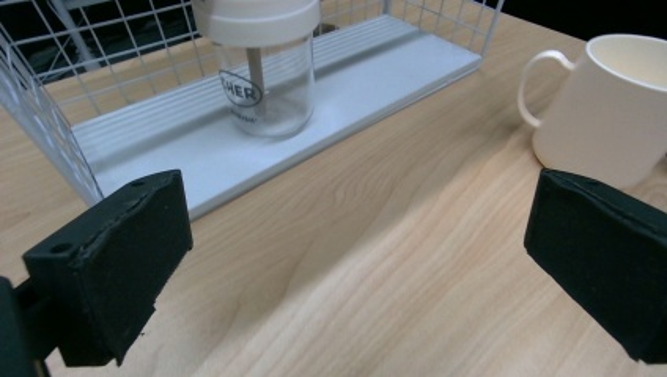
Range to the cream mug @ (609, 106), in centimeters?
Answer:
Roughly 22.6 cm.
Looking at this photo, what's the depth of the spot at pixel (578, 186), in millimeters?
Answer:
It's about 71 mm away.
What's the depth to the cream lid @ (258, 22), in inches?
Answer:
That's 7.8 in.
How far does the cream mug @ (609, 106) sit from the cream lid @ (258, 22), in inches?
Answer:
About 9.2 in.
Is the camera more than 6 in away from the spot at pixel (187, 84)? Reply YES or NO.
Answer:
YES
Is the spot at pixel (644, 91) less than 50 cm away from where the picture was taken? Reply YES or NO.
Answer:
YES
